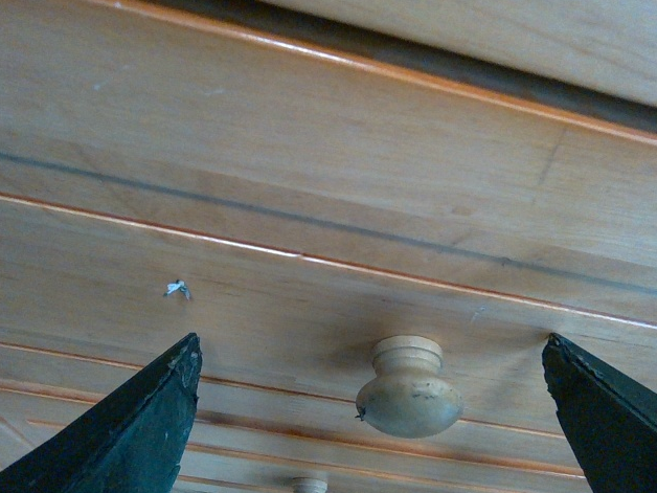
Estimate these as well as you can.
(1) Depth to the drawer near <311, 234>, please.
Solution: About 3.2 in.
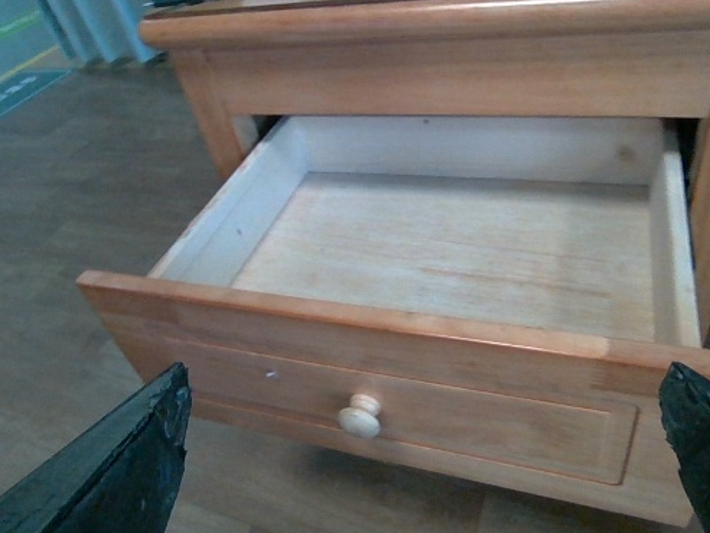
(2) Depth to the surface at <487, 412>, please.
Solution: About 12.3 in.
